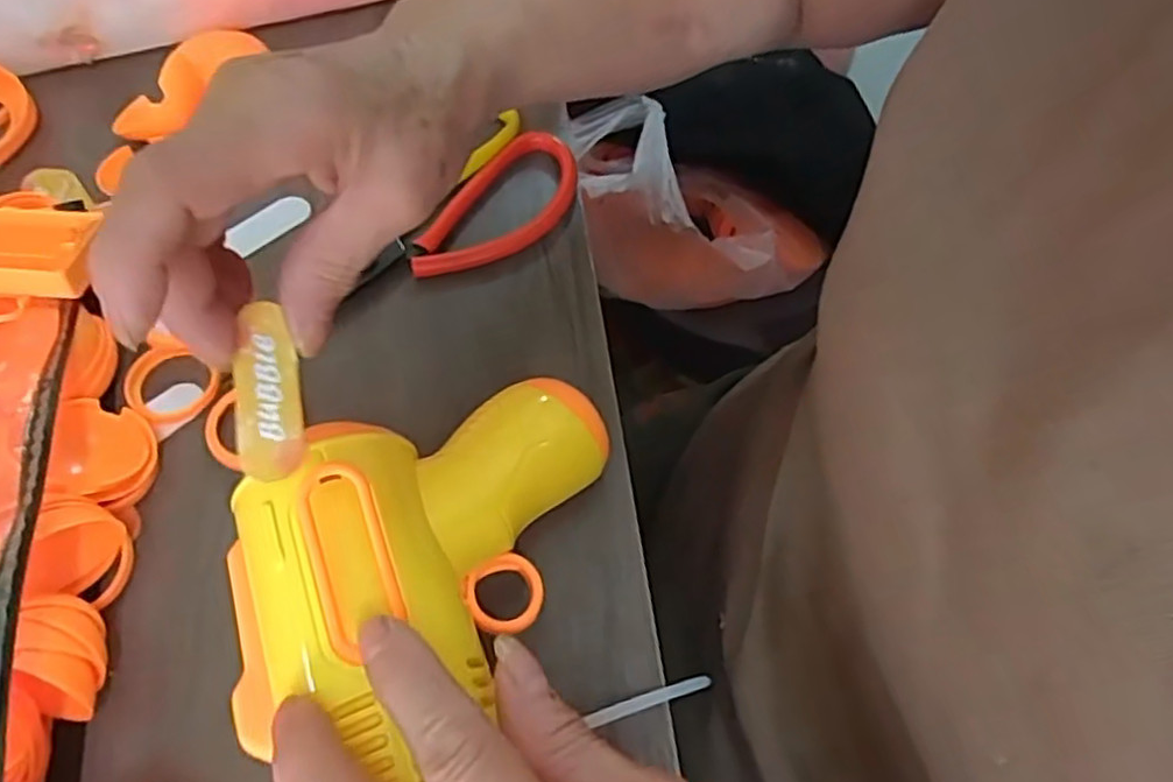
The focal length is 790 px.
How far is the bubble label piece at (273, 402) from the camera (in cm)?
22.8
